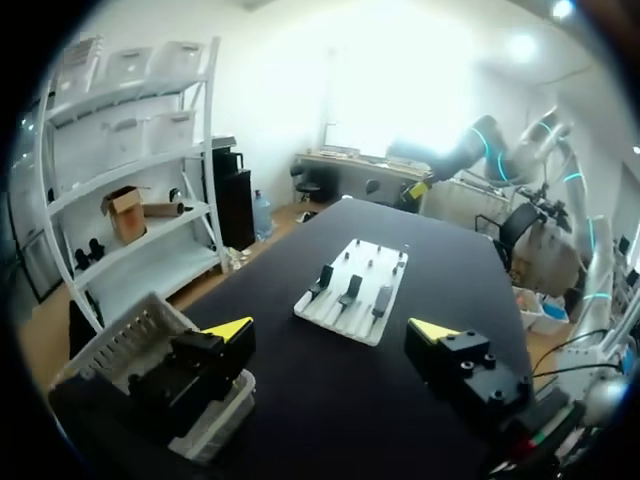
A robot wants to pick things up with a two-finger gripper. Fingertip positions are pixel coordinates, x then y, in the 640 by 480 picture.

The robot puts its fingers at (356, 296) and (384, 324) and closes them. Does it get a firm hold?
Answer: No

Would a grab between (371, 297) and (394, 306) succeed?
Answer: Yes

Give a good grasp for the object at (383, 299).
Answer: [[369, 300], [393, 309]]

